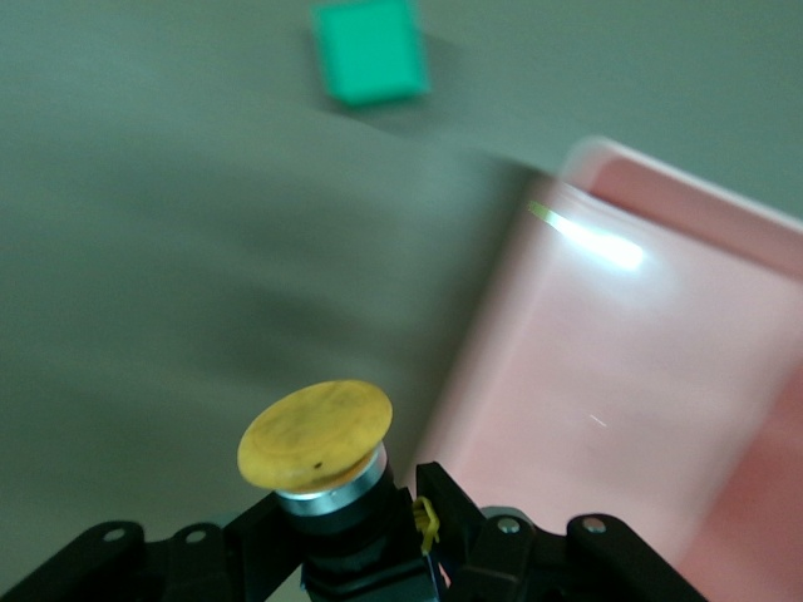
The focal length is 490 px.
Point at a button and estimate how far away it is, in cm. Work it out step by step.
Location: (316, 439)
Edge pixels: (239, 466), (392, 411)
Span in the image = sqrt((392 - 239)^2 + (466 - 411)^2) = 163 px
Physical span ≈ 4.0 cm
Depth = focal length * physical span / span in the image = 490 * 4.0 / 163 = 12.0 cm
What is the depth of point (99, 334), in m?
0.346
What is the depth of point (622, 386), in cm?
35.1
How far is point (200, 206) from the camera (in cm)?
32.7
